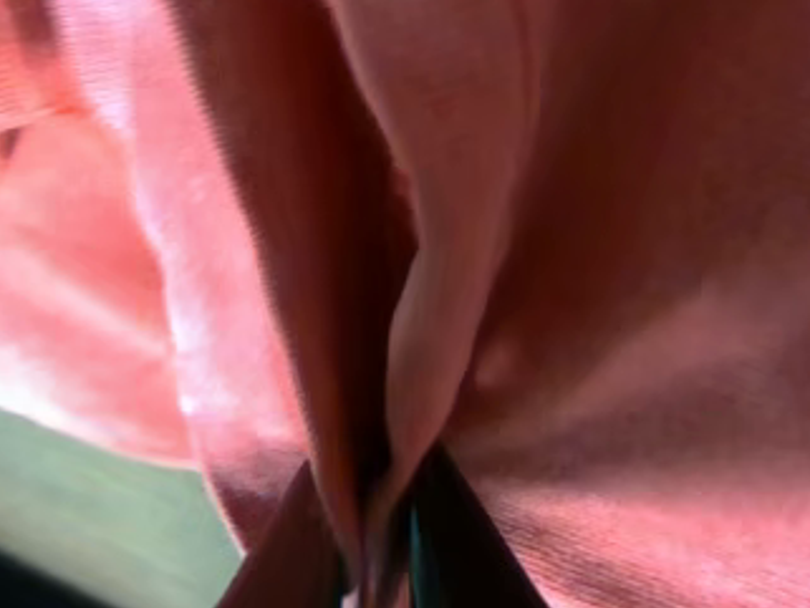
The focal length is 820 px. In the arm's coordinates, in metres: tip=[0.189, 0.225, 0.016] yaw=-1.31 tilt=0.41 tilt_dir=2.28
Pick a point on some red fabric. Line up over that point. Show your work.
Red fabric: at (561, 117)
Spot straight below the gripper: (419, 407)
Offset right in the image: about 0.012 m
Offset up in the image: about 0.040 m
Image right, in the arm's axes = (cos(yaw), sin(yaw)) = (cos(-1.31), sin(-1.31)) = (0.258, -0.966)
Image up, in the arm's axes = (-sin(yaw), cos(yaw)) = (0.966, 0.258)
Move = offset right * image right + offset up * image up = 0.012 * (0.258, -0.966) + 0.040 * (0.966, 0.258) = (0.042, -0.001) m
Goal = tip + move = (0.189, 0.225) + (0.042, -0.001) = (0.231, 0.224) m
Length of the move = sqrt(0.042^2 + (-0.001)^2) = 0.042 m
Already lined up (within 0.02 m)? 0.042 >= 0.02, so no
